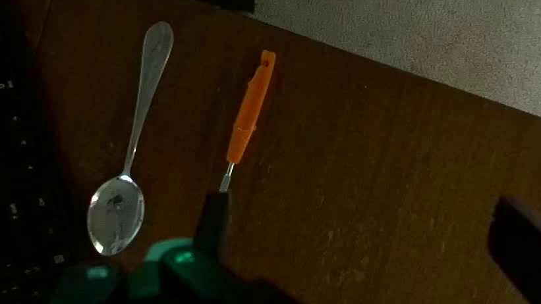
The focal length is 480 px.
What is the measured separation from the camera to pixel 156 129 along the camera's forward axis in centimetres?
41.6

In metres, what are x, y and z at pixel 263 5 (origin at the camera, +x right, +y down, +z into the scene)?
(-0.019, -0.362, 1.200)

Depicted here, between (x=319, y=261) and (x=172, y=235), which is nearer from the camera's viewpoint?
(x=172, y=235)

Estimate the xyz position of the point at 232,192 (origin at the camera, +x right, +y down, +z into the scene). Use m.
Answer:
(-0.035, 0.036, 0.433)

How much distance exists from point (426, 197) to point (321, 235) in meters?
0.11

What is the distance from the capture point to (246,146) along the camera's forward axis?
435 mm

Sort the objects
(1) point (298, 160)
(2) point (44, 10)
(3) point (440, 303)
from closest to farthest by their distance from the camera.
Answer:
(2) point (44, 10), (1) point (298, 160), (3) point (440, 303)

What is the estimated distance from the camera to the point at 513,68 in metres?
1.37

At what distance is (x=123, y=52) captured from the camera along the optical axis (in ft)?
1.34

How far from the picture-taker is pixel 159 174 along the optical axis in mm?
418

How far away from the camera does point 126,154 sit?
41.1 cm

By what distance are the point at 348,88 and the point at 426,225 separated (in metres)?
0.16

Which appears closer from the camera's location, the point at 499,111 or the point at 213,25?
the point at 213,25

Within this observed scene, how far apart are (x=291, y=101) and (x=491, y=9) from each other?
1127 millimetres

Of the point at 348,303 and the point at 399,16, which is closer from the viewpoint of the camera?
the point at 348,303

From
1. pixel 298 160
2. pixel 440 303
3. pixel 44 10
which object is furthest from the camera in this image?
pixel 440 303

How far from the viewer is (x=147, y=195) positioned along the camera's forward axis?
0.42 metres

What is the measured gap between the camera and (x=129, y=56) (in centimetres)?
40.9

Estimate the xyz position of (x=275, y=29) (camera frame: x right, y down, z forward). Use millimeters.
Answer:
(4, -110, 436)

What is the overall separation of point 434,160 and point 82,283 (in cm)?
42.8

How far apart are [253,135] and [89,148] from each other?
0.459 ft

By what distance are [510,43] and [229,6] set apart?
0.79 metres

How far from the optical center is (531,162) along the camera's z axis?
0.51 meters
